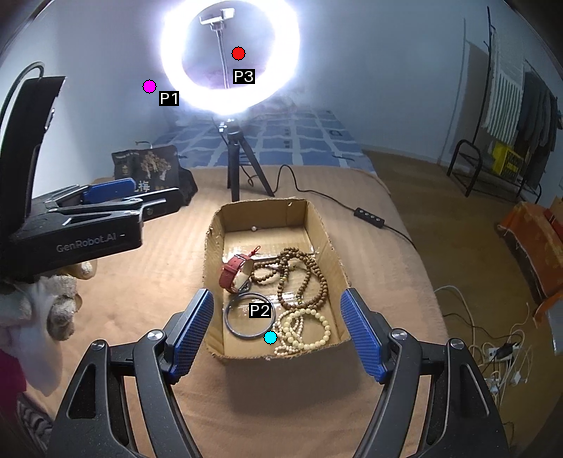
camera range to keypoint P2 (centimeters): 25.5
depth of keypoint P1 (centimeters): 77.3
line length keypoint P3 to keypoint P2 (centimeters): 43.7
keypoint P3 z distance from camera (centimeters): 26.4
